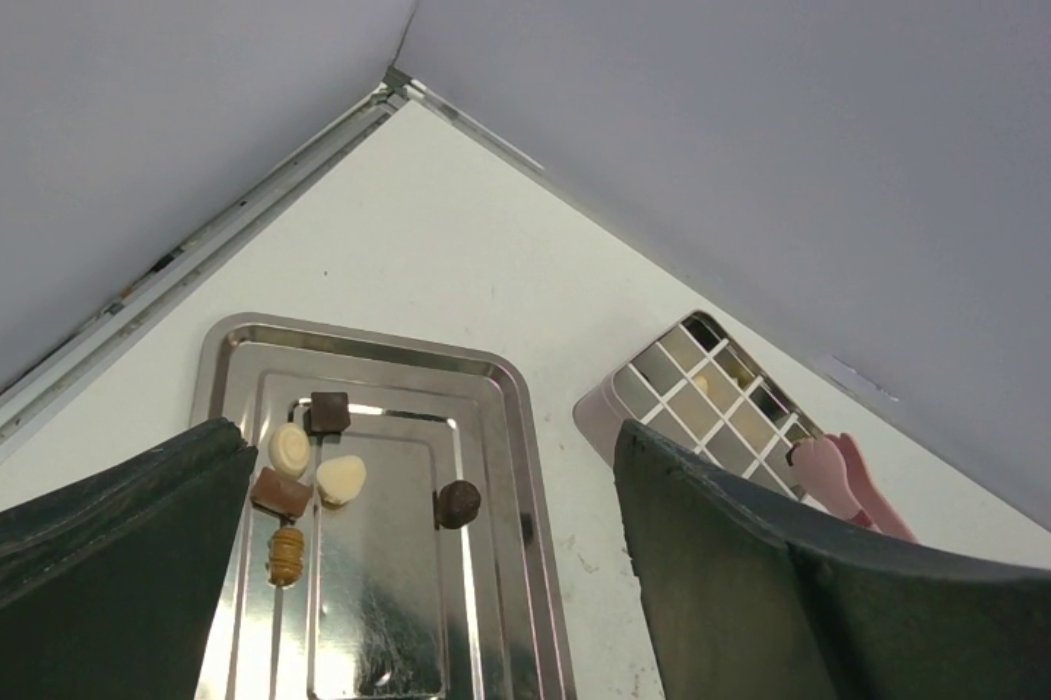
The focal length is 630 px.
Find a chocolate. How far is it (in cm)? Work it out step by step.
Location: (460, 499)
Endpoints: (458, 480), (458, 528)
Apparent size = 528 - 480 = 48 px
Real size ≈ 3.4 cm
Distance = focal length * real size / apparent size = 630 * 3.4 / 48 = 44.6 cm
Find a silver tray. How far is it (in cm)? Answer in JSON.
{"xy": [416, 616], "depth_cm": 40.8}
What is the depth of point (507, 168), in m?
0.716
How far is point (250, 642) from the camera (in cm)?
36.4
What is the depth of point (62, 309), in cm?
43.7
